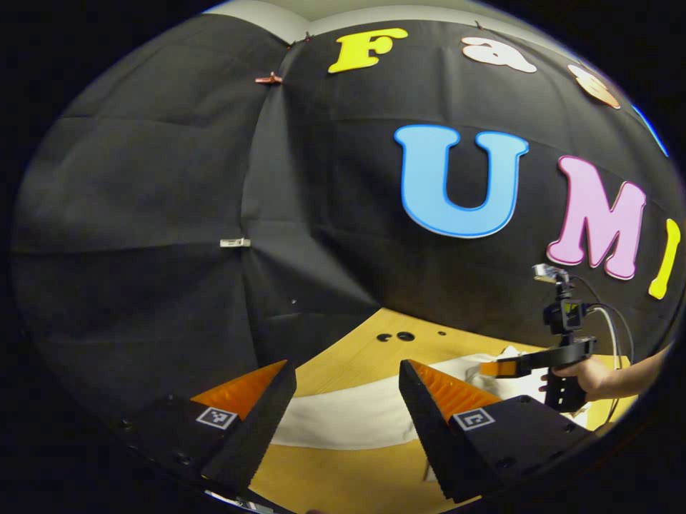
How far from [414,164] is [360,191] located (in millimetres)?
181

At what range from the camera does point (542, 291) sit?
0.427 m

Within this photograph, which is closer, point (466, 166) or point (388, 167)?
point (466, 166)

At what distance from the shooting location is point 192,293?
0.542 meters

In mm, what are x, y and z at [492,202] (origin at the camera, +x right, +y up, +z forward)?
(356, 151, 449)

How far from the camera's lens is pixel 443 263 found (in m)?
0.573

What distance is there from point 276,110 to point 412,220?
0.618 m

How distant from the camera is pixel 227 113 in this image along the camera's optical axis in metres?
0.485

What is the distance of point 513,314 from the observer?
1.636 feet

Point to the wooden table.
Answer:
(349, 480)

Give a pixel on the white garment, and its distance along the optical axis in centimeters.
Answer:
(349, 421), 28.7 centimeters

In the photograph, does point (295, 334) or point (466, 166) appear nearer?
point (466, 166)

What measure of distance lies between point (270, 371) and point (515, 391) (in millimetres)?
505

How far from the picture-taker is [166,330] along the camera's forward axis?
476 mm

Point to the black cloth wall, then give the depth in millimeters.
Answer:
[163, 214], 434 millimeters

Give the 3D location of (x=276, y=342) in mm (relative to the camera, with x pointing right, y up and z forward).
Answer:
(-236, -338, 725)

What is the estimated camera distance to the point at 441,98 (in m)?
0.429

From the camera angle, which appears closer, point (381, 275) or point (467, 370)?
point (467, 370)

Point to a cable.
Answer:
[612, 331]

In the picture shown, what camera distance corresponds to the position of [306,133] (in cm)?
65.3

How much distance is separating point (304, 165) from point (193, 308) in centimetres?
60.6
